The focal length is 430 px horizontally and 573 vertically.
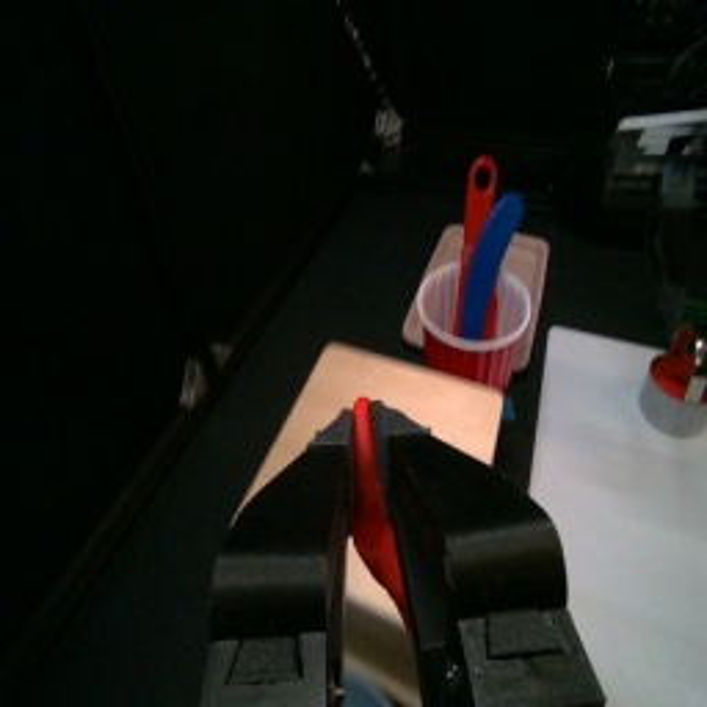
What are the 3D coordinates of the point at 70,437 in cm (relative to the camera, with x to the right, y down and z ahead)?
(-25.4, 5.6, 38.4)

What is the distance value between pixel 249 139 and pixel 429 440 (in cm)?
49.1

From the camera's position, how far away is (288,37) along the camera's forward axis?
56.3 cm

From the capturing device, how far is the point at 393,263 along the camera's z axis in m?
0.62

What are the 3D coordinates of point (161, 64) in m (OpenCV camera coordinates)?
(-0.182, -0.206, 0.406)

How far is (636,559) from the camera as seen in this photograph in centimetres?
33.1

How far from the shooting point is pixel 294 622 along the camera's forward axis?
0.229ft

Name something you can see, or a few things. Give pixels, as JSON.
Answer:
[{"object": "floppy red dough ring", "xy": [365, 490]}]

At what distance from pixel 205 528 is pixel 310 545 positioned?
382 mm

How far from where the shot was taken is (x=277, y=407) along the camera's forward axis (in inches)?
19.44

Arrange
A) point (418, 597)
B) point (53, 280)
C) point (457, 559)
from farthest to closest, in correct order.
point (53, 280) > point (418, 597) > point (457, 559)

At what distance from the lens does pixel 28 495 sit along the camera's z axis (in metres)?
0.36

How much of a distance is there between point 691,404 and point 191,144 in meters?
0.51

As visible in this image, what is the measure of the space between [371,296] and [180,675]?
0.39 metres

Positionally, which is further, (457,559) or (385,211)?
(385,211)

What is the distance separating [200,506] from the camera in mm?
431

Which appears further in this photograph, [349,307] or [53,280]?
[349,307]

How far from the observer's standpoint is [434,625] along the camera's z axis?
0.10m
